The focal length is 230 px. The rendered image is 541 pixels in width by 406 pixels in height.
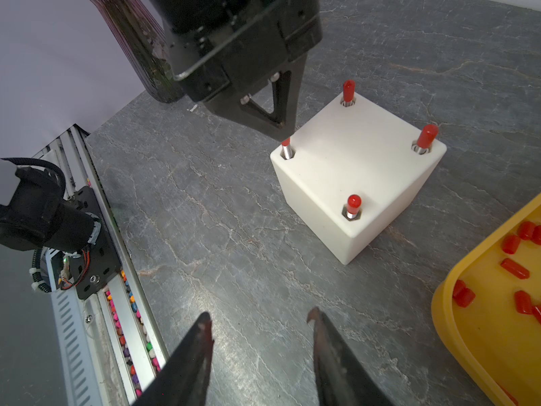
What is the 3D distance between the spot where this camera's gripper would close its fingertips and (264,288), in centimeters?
19.4

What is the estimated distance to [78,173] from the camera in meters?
0.447

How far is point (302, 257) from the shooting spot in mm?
289

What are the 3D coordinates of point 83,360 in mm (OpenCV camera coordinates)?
(-249, 194, 294)

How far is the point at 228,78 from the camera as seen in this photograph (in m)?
0.110

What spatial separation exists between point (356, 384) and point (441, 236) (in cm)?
26.3

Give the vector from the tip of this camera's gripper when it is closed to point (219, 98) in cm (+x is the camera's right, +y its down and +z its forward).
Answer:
(-2.3, -9.9, 2.0)

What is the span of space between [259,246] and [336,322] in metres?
0.121

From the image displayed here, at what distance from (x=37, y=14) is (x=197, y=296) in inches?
21.52

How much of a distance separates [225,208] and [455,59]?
412 mm

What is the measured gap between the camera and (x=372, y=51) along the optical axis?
40.5 cm

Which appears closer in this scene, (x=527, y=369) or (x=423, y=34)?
(x=527, y=369)

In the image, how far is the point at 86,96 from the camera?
1.635ft

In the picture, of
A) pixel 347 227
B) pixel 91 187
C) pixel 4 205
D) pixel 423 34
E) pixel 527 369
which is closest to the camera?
pixel 347 227

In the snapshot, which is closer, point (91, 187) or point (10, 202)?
point (10, 202)

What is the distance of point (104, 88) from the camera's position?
506 millimetres

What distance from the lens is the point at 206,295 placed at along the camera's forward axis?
0.969 feet

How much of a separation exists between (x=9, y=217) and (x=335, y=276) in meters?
0.380

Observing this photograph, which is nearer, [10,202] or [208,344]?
[208,344]

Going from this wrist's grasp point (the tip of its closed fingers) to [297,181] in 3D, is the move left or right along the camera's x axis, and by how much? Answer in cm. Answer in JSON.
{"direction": "right", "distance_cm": 2.8}

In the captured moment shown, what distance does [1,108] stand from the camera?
17.11 inches

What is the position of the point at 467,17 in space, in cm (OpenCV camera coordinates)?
(32.8, -29.0, 38.9)

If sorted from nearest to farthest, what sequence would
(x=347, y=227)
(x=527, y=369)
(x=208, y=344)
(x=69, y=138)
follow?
(x=208, y=344) < (x=347, y=227) < (x=527, y=369) < (x=69, y=138)

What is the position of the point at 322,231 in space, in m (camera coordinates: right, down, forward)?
(0.056, 0.029, 0.251)

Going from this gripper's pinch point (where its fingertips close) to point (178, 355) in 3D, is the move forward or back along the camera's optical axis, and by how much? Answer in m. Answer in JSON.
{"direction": "back", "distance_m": 0.024}

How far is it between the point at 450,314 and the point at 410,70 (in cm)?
34.3

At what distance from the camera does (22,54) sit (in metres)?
0.403
